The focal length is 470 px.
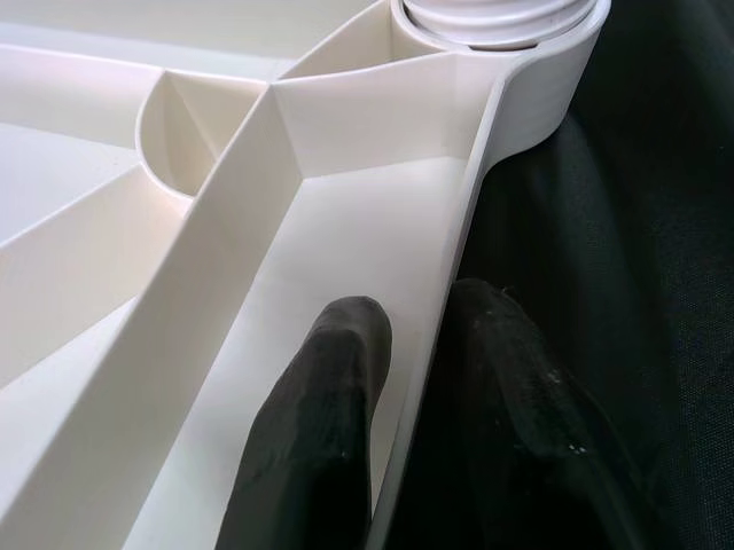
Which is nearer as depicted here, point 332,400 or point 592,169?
point 332,400

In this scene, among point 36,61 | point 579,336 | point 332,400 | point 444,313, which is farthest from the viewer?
point 36,61

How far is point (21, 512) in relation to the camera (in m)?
0.08

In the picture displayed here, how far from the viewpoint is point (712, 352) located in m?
0.11

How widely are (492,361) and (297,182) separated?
0.12m

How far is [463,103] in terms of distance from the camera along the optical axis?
0.13 metres

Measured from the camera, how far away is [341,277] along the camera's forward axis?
5.54 inches

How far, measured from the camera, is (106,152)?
18.7 cm

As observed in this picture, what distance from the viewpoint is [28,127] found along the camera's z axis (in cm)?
20.8

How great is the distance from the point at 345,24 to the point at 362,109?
0.119 feet

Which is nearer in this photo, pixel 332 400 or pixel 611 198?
pixel 332 400

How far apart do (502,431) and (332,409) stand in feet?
0.07

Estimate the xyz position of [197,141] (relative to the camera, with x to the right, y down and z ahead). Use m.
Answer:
(-0.060, -0.046, 0.162)

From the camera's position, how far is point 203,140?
163 millimetres

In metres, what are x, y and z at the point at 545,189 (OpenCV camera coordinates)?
(0.054, -0.026, 0.144)

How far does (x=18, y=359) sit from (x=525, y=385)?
0.15m

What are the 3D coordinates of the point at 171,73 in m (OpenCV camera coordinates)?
(-0.065, -0.065, 0.150)

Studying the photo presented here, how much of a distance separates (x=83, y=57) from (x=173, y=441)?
14.0 cm

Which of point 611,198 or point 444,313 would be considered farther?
point 611,198

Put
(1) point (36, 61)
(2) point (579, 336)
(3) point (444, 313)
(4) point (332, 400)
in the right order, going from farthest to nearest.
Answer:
(1) point (36, 61)
(2) point (579, 336)
(3) point (444, 313)
(4) point (332, 400)

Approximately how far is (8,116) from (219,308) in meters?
0.16

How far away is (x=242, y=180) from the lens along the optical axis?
0.14m

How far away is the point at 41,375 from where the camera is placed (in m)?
0.14
